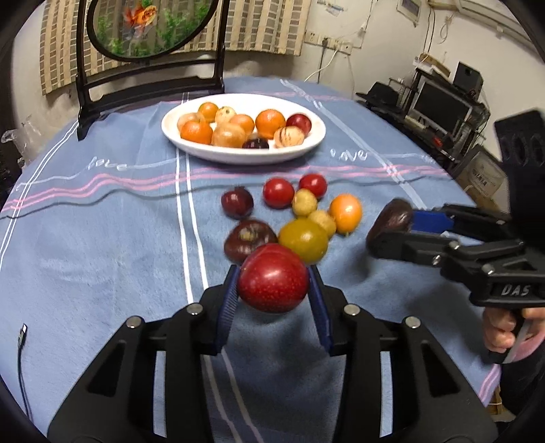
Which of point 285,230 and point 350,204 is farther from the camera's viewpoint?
point 350,204

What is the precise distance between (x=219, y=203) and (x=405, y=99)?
5.309 feet

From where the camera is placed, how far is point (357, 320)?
0.068 meters

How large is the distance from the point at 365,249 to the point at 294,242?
83 millimetres

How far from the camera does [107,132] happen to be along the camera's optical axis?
0.929ft

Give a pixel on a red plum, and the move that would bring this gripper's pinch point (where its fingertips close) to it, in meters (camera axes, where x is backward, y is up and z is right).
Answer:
(272,278), offset (0.036, 0.006, 0.000)

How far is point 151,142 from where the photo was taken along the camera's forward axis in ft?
0.865

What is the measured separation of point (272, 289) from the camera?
93 millimetres

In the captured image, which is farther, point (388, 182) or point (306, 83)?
point (306, 83)

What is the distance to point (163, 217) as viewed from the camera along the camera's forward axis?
180mm

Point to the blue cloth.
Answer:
(102, 245)

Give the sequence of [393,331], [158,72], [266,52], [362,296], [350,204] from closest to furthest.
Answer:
[393,331], [362,296], [350,204], [158,72], [266,52]

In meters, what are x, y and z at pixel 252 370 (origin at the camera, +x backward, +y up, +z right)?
(-0.107, -0.099, -0.013)

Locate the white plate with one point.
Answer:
(191, 143)

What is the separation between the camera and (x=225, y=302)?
0.280 feet

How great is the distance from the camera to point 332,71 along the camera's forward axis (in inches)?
40.84

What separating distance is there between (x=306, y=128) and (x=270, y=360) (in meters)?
0.296

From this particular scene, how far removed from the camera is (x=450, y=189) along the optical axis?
307mm

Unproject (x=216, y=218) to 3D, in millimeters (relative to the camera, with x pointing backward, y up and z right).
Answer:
(-193, -2, -53)

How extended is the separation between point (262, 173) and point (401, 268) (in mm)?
188
